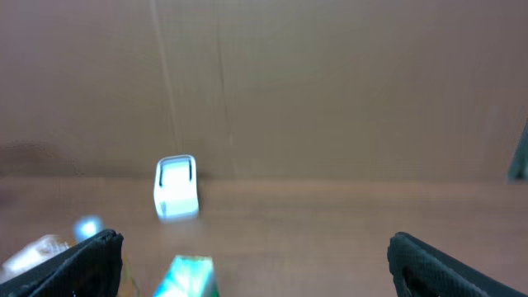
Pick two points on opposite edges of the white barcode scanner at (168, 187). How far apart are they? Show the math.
True size ~ 9.3 cm
Opposite edges: (153, 189), (197, 186)
Apparent size = sqrt((197 - 153)**2 + (189 - 186)**2) = 44 px
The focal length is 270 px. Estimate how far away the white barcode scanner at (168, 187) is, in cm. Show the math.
Depth = focal length * true size / apparent size = 270 * 9.3 / 44 = 57.1 cm
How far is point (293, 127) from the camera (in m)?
0.639
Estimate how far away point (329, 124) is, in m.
0.622
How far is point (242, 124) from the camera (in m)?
0.656
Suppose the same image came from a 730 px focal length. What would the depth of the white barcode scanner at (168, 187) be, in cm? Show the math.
Depth = focal length * true size / apparent size = 730 * 9.3 / 44 = 154.3 cm
